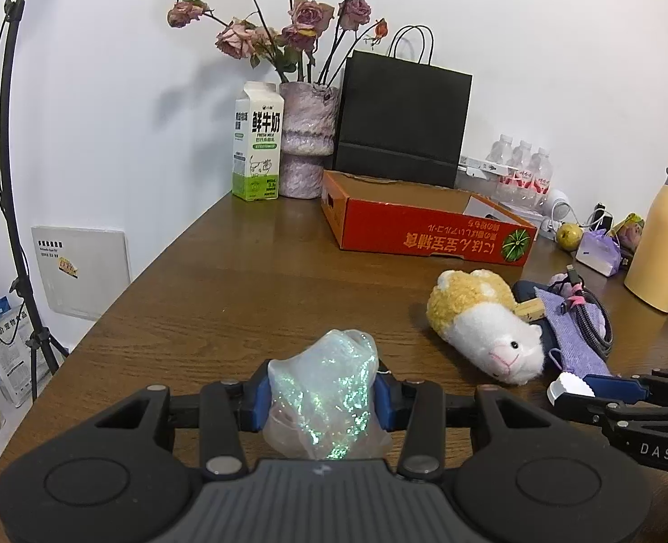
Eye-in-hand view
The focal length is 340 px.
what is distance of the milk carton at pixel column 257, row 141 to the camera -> 591 millimetres.
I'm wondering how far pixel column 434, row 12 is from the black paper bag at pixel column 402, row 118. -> 330 millimetres.
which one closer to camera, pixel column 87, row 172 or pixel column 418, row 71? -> Pixel column 418, row 71.
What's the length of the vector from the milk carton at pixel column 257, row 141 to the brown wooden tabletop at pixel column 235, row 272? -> 338 millimetres.
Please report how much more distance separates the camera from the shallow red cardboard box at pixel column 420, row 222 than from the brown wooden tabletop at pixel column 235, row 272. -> 86 millimetres.
